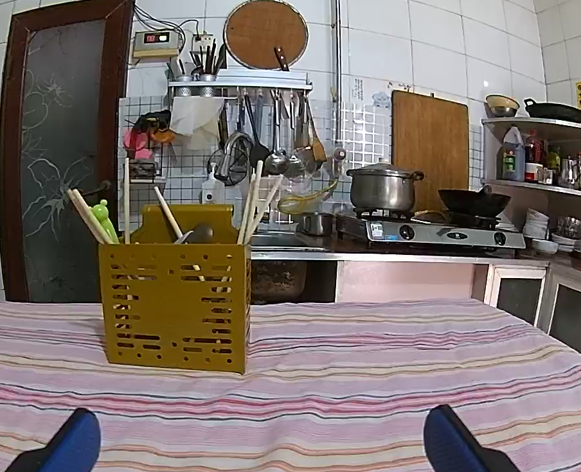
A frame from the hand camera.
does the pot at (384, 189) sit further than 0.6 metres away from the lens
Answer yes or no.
yes
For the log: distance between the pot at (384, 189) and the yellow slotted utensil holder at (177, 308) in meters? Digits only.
1.12
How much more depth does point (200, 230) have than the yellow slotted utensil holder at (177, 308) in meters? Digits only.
0.06
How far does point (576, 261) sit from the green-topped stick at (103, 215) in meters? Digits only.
1.79
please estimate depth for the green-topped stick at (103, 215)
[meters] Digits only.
0.37
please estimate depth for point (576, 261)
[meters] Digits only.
1.41
